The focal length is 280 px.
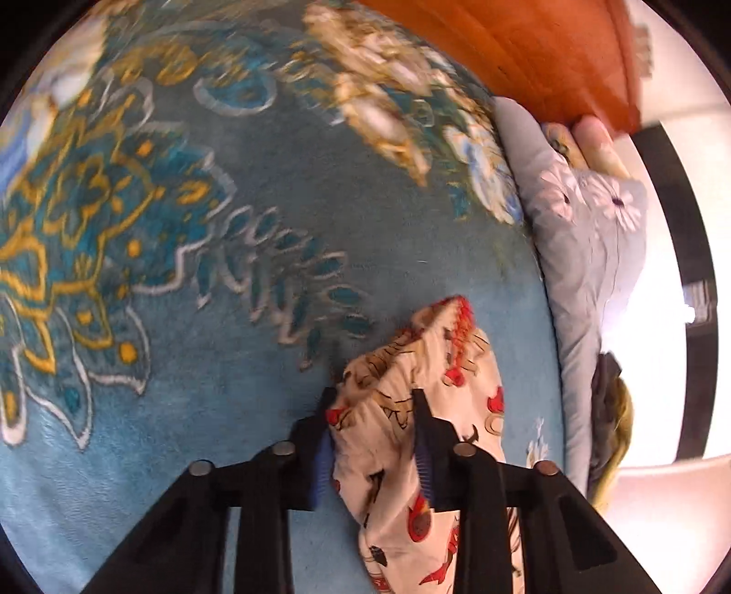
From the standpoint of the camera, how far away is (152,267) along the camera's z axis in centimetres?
9.1

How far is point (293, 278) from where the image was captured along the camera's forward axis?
136mm

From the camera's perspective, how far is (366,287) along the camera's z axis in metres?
0.167

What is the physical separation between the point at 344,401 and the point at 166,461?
8.4cm

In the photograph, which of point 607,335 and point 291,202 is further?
point 607,335

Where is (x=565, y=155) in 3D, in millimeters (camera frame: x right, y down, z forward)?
(717, -607, 709)

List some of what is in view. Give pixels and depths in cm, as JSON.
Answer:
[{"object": "gathered waistband", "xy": [389, 389], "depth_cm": 11.9}]

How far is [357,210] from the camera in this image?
17.3 centimetres

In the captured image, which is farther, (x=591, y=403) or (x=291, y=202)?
(x=591, y=403)

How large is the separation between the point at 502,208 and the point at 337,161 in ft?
0.925

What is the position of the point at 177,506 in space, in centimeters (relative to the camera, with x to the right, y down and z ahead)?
(-5.3, 5.1, 5.1)

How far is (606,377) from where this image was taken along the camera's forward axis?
1.453 feet

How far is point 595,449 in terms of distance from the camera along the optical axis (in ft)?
1.249

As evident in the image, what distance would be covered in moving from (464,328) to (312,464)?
129mm

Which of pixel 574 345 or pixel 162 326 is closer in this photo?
pixel 162 326

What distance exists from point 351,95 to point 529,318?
33.8 cm

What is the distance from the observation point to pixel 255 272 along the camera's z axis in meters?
0.124

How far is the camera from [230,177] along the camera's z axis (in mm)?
118
